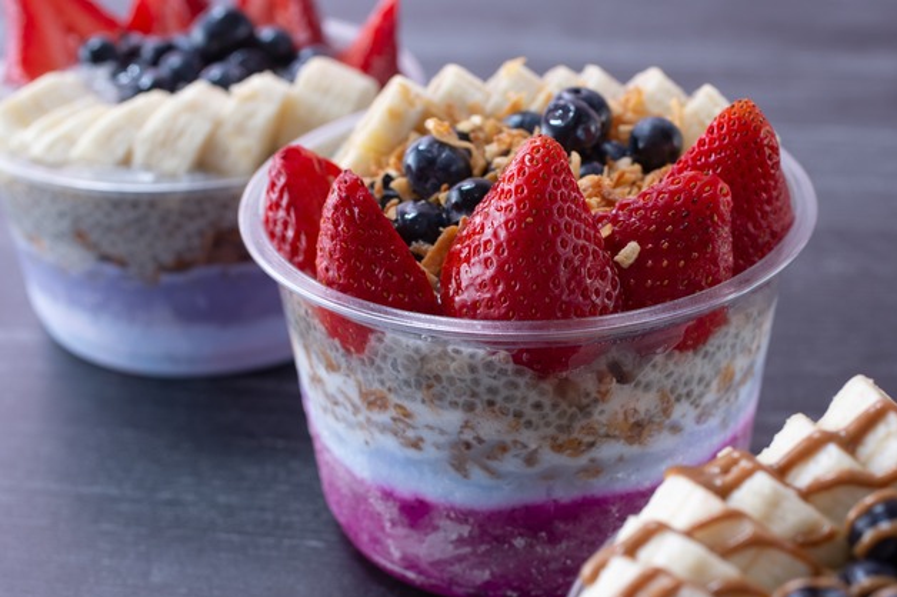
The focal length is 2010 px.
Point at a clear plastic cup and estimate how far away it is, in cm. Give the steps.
Position in the image: (510, 426)
Opposite edges: (313, 443), (759, 383)
Size in the image = √((759 − 313)² + (443 − 383)²) = 450 px
Actual size ≈ 9.3 cm
Depth = focal length × actual size / size in the image = 2010 × 9.3 / 450 = 41.5 cm
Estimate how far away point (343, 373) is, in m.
0.419
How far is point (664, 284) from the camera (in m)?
0.405
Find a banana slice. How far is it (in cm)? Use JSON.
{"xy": [896, 443], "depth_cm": 36.2}
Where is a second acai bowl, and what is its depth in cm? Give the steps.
Position in the image: (523, 310)
Opposite edges: (330, 503), (742, 100)
Size in the image = √((742 − 330)² + (503 − 100)²) = 576 px
Actual size ≈ 11.9 cm
Depth = focal length × actual size / size in the image = 2010 × 11.9 / 576 = 41.5 cm
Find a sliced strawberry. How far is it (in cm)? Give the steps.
Position in the image: (530, 253)
Opposite edges: (527, 364), (536, 136)
Size in the image = √((536 − 527)² + (364 − 136)²) = 228 px
Actual size ≈ 4.5 cm
Depth = focal length × actual size / size in the image = 2010 × 4.5 / 228 = 39.7 cm
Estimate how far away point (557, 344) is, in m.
0.394
